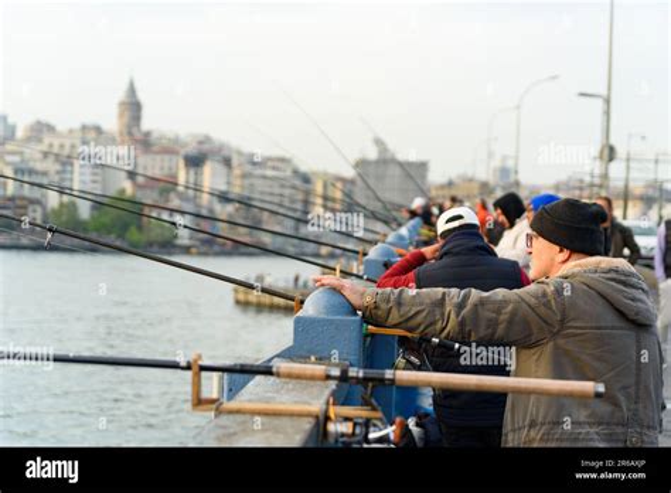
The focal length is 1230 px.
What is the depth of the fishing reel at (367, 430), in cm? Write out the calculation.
Edge pixels: (327, 432), (400, 432)
Actual size ≈ 20.6 cm
Size in the image = 400 - 327 = 73 px
Depth = focal length * actual size / size in the image = 1230 * 20.6 / 73 = 347.1 cm
